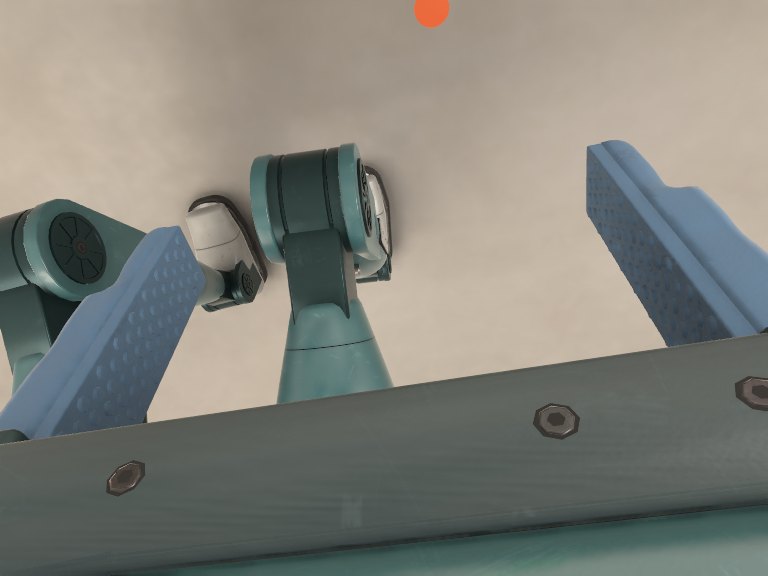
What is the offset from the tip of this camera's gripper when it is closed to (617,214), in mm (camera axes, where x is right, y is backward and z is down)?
(53, 31, 3)

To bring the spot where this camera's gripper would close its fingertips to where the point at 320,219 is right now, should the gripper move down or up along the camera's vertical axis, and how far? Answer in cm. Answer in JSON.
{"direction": "up", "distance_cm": 4.0}

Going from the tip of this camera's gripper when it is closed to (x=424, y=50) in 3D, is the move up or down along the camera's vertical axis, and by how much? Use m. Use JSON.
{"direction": "up", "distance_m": 0.334}

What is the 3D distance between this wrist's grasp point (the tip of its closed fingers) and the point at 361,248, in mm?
350

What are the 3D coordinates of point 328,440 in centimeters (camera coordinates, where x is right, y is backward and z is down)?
(-0.6, -6.3, 1.8)

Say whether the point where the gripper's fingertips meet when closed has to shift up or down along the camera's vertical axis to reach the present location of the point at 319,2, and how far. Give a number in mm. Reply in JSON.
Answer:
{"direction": "up", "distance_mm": 385}

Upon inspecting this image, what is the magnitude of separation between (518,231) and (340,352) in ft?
2.02

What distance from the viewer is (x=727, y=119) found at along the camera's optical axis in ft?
2.87

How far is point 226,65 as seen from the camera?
82.5 cm

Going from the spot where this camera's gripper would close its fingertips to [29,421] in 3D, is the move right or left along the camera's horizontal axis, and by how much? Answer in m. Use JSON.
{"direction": "left", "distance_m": 0.062}

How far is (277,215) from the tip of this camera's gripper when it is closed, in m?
0.34

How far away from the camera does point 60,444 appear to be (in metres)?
0.07

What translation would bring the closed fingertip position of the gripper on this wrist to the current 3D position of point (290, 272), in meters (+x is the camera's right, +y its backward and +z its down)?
(-0.082, -0.333, 0.006)

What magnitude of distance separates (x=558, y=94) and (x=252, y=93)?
1.562 feet

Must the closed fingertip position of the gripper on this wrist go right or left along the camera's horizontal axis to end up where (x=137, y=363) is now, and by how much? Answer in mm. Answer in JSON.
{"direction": "left", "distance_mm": 54}

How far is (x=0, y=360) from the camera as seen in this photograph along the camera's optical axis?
118.6 cm

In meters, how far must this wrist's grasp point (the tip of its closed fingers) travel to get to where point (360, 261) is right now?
0.48

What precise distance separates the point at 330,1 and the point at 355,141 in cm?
20.8

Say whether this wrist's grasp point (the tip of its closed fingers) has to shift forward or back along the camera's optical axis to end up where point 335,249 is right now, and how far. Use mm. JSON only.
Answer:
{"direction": "forward", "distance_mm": 329}

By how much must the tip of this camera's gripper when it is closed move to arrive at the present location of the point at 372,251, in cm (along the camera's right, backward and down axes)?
(-1.1, -39.6, -1.7)
